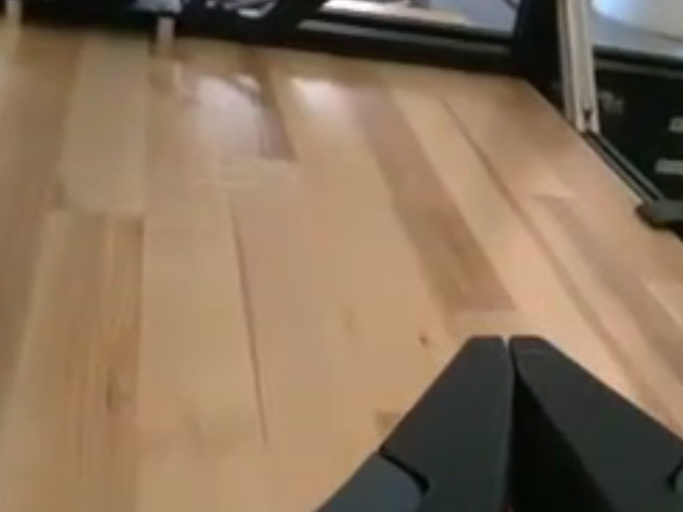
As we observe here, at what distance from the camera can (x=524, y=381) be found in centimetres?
9.0

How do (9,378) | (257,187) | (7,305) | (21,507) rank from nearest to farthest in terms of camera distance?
(21,507) < (9,378) < (7,305) < (257,187)

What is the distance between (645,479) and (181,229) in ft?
1.347

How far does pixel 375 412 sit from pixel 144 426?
8.8 cm

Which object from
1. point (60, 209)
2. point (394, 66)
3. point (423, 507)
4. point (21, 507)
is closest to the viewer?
point (423, 507)

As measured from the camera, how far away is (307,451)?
337 millimetres

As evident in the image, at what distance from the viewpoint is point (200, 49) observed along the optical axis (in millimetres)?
710

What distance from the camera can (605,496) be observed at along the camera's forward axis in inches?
2.61

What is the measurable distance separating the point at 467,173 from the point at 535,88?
0.763ft

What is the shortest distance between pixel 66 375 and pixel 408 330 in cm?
14.9

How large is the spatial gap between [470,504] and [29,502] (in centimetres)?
26.2

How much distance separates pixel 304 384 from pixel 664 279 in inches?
9.56

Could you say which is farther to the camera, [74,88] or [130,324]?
[74,88]

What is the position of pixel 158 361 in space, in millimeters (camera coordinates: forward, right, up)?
(369, -71, -41)

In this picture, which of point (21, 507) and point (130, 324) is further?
point (130, 324)

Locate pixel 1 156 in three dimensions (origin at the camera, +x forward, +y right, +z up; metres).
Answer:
(0.498, -0.178, 0.053)

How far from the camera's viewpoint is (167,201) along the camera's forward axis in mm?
486

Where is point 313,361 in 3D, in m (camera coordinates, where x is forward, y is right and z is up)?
(0.386, -0.011, -0.044)

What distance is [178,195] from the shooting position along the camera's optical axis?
19.46 inches

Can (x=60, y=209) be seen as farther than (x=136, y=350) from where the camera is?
Yes

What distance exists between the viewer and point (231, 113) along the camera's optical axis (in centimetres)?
60.7

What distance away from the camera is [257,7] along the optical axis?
74.8 centimetres

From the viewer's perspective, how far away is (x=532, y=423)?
8.4cm
